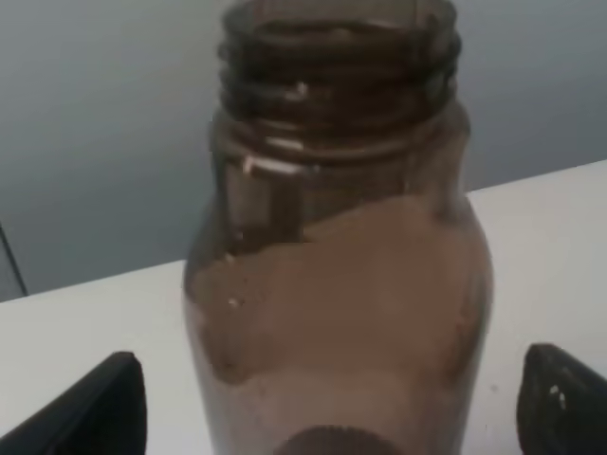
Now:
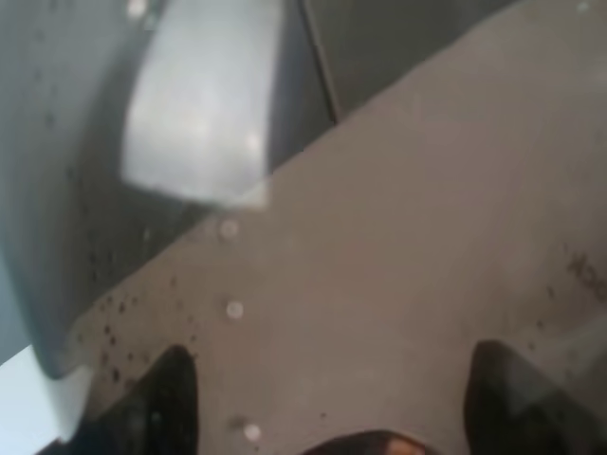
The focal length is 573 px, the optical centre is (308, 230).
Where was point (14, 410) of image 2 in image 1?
[106, 313]
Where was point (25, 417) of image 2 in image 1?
[113, 321]
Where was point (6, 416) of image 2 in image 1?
[98, 315]
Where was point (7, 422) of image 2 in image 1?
[97, 319]
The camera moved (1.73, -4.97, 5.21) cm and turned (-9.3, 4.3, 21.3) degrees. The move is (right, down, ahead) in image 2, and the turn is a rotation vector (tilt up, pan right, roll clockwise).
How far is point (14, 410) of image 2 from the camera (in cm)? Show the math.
In image 1: (106, 313)
Lens distortion: small
Without the rotation = (106, 313) rotated by (9.3, -4.3, -21.3) degrees = (90, 298)
Disparity in y = 298 - 410 = -112 px
Pixels from centre = 298 - 230 = 68 px
Depth = (focal length × move down - pixels from centre × move ahead) / disparity = (573 × (-4.97) - 68 × 5.21) / (-112) = (-2847.81 - 354.28) / (-112) = -3202.09 / (-112) = 28.6 cm
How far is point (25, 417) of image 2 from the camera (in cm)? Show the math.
In image 1: (113, 321)
Lens distortion: small
Without the rotation = (113, 321) rotated by (9.3, -4.3, -21.3) degrees = (100, 303)
Disparity in y = 303 - 417 = -114 px
Pixels from centre = 303 - 230 = 73 px
Depth = (focal length × move down - pixels from centre × move ahead) / disparity = (573 × (-4.97) - 73 × 5.21) / (-114) = (-2847.81 - 380.33) / (-114) = -3228.14 / (-114) = 28.3 cm
